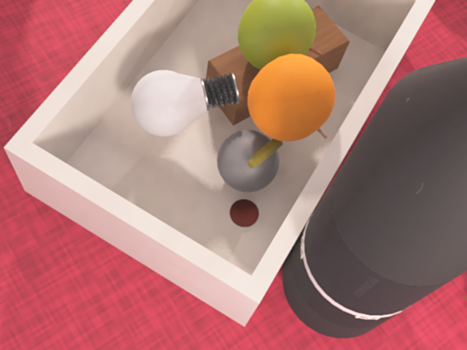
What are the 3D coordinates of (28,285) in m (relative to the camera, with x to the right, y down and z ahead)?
(-0.150, 0.081, 0.465)

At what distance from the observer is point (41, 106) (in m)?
0.44

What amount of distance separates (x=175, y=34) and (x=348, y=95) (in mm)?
164

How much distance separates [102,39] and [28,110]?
0.10m

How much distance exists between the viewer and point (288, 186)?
0.52m

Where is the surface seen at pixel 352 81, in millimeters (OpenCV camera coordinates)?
(106, -84, 568)

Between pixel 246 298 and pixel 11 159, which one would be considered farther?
pixel 11 159

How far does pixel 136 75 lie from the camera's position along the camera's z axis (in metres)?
0.54

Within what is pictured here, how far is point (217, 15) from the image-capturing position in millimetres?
582

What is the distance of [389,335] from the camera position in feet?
1.57

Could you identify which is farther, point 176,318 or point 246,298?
point 176,318

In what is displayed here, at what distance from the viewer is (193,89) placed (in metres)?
0.47

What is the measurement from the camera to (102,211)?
1.389 feet

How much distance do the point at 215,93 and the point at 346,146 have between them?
0.11m

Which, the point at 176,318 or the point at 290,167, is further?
the point at 290,167

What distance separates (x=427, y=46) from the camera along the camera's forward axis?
0.60 meters

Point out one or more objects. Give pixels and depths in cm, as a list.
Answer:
- coin (244, 213): 50.2 cm
- ball (239, 158): 47.3 cm

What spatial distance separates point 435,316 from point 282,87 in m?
0.22
